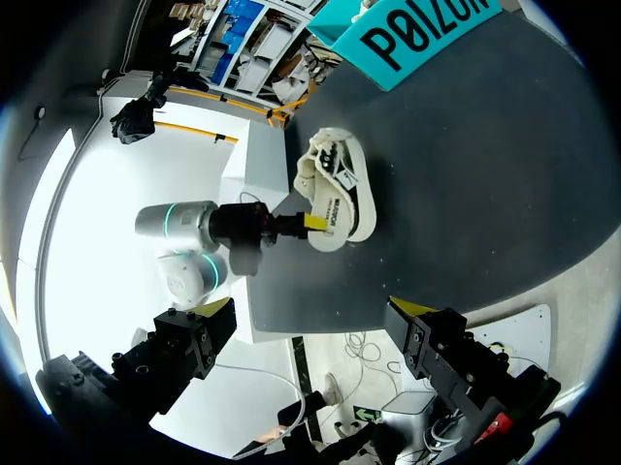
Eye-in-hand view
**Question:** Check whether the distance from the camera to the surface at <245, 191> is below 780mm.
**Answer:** yep

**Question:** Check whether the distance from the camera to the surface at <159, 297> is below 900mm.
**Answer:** nope

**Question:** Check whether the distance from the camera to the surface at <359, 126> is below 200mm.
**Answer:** nope

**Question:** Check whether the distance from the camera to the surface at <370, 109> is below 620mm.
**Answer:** yep

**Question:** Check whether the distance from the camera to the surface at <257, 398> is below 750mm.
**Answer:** nope

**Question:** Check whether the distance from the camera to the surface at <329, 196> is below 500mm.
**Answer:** yep

